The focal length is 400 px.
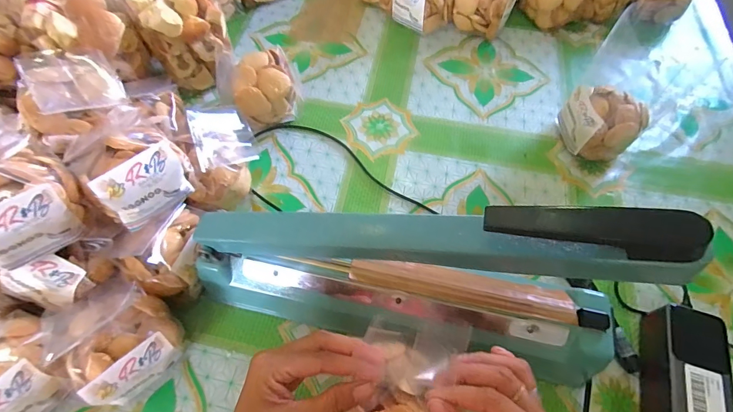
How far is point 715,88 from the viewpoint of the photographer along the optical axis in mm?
594

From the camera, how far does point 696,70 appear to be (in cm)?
61.3

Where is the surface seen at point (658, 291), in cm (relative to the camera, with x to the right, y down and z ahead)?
(32.6, 9.5, 45.0)

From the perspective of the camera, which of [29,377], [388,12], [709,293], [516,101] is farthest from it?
[388,12]

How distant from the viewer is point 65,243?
0.357 metres

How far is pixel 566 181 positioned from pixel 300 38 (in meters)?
0.460

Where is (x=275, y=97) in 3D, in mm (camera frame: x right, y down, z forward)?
(-116, -139, 497)

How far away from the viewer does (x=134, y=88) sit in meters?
0.487

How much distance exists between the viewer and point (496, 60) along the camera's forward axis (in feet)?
2.050

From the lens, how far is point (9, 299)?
383 mm

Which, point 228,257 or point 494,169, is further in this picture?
point 494,169

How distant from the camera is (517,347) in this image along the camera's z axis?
0.369 m

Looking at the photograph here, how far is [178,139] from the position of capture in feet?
1.497

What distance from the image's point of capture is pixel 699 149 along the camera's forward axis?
548 mm

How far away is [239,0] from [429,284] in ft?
1.847

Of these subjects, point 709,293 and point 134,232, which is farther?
point 709,293

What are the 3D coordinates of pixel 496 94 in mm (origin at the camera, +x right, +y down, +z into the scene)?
(195, -169, 590)

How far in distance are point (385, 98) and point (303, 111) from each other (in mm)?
127

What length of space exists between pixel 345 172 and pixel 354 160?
2.3cm

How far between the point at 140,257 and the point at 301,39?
437 mm

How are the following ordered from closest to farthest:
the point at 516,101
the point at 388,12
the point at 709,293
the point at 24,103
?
the point at 24,103 → the point at 709,293 → the point at 516,101 → the point at 388,12

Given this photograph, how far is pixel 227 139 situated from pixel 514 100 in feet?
1.344

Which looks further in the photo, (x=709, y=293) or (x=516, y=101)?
(x=516, y=101)
